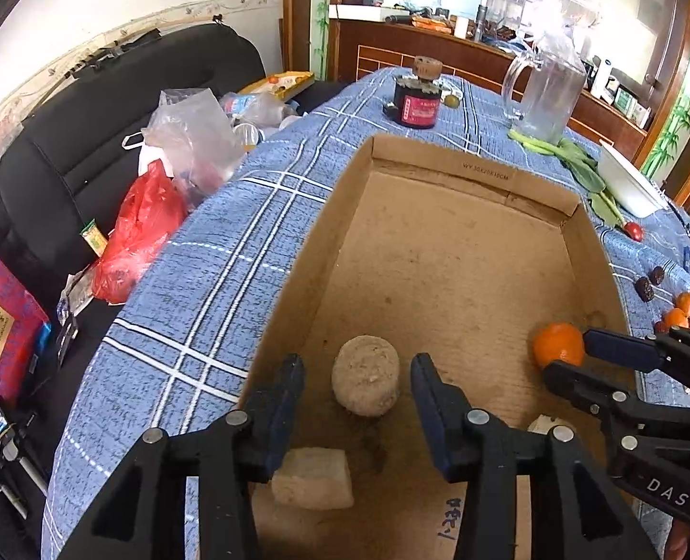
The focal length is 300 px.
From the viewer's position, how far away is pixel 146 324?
0.14 m

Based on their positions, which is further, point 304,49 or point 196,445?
point 304,49

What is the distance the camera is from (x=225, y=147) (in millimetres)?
576

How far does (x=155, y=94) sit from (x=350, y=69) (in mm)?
735

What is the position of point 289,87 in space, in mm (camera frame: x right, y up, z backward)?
(-202, 671, -857)

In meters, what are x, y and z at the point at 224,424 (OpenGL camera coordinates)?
(-0.034, -0.040, -0.070)

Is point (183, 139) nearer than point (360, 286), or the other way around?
point (360, 286)

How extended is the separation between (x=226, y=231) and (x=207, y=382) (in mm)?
105

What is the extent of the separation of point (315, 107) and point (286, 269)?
0.89m

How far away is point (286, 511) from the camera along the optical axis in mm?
103

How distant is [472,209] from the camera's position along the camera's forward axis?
22.6 centimetres

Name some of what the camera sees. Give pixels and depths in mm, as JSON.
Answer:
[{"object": "pale squarish block", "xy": [314, 478], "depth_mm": 93}, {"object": "cardboard box", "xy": [474, 162], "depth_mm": 215}, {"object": "blue plaid cloth", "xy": [206, 272], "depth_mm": 170}]

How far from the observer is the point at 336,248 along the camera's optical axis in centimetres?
18.7

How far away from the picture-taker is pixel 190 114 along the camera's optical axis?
1.561 ft

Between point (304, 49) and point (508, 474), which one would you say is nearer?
point (508, 474)

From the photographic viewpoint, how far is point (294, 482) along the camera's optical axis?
3.63 inches

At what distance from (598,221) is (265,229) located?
35.2cm

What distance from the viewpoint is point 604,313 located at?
0.485ft
